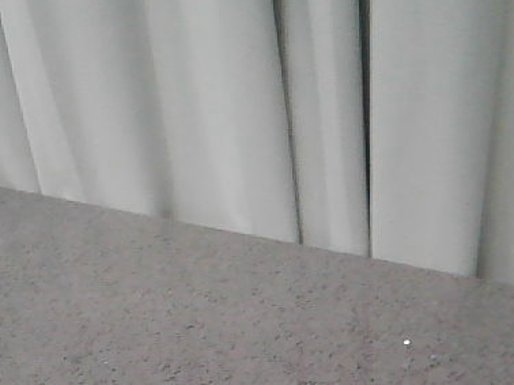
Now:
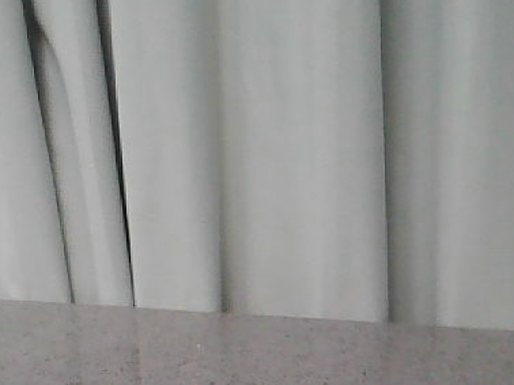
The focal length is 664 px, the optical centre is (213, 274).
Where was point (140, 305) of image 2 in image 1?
[378, 255]
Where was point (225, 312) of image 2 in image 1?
[481, 270]
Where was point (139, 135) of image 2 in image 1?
[395, 64]
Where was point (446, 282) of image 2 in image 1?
out of view
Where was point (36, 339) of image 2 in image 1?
[264, 297]
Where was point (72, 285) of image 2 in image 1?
[302, 220]
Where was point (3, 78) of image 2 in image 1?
out of view
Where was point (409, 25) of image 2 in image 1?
out of view
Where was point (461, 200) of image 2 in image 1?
out of view
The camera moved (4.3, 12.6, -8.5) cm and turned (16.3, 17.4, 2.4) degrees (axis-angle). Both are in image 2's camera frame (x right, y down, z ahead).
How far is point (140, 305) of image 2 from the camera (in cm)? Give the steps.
In image 1: (378, 255)
Lens distortion: small
Corrected for the turn = (378, 255) rotated by (-16.3, -17.4, -2.4) degrees = (177, 444)
Disparity in y = 444 - 305 = 139 px
Pixels from centre = 444 - 274 = 170 px
Depth = (focal length * move down - pixels from centre * move ahead) / disparity = (664 * 12.6 - 170 * (-8.5)) / 139 = (8366.4 - (-1445)) / 139 = 9811.4 / 139 = 70.6 cm
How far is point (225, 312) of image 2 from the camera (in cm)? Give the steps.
In image 1: (481, 270)
Lens distortion: small
Corrected for the turn = (481, 270) rotated by (-16.3, -17.4, -2.4) degrees = (274, 452)
Disparity in y = 452 - 312 = 140 px
Pixels from centre = 452 - 274 = 178 px
Depth = (focal length * move down - pixels from centre * move ahead) / disparity = (664 * 12.6 - 178 * (-8.5)) / 140 = (8366.4 - (-1513)) / 140 = 9879.4 / 140 = 70.6 cm
